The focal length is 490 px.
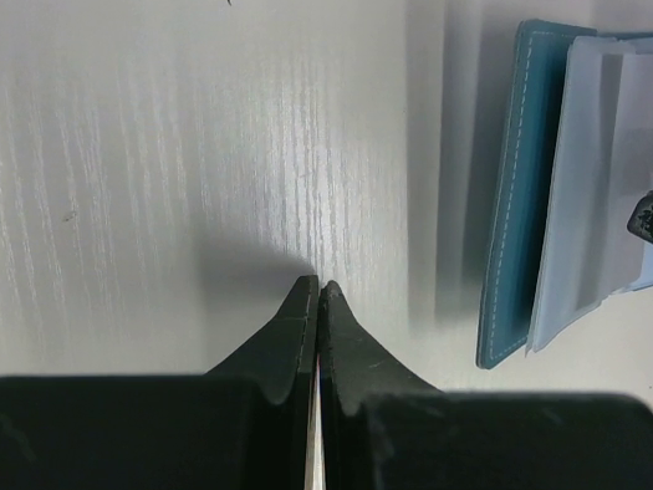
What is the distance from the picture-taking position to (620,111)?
6.12 inches

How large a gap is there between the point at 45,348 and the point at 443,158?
13.0 centimetres

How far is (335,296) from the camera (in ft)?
0.418

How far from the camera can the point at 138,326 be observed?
0.438 ft

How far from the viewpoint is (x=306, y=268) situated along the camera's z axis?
0.150m

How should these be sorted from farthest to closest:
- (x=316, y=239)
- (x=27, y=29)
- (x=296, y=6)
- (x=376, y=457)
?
(x=316, y=239) > (x=296, y=6) > (x=27, y=29) > (x=376, y=457)

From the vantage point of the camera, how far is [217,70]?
0.409 ft

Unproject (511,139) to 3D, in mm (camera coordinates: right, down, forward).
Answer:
(53, -30, 139)

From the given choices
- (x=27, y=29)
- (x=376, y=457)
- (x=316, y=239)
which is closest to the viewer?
(x=376, y=457)

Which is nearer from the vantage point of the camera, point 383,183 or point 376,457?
point 376,457

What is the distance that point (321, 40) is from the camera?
0.439 feet

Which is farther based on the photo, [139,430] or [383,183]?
[383,183]

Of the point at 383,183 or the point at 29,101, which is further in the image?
the point at 383,183

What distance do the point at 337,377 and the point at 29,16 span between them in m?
0.104

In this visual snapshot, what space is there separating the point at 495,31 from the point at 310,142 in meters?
0.073

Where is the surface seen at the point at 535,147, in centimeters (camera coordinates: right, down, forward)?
(6.1, -2.9, 14.3)

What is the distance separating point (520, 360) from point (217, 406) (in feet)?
0.628

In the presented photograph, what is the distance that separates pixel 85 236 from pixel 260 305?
0.173ft

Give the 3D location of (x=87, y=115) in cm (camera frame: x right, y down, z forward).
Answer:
(-5.8, -3.2, 11.5)

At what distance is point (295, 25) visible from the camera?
0.130 m

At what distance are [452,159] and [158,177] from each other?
9.3cm

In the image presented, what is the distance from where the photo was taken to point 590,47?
0.138 meters

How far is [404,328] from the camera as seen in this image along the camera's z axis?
0.563ft
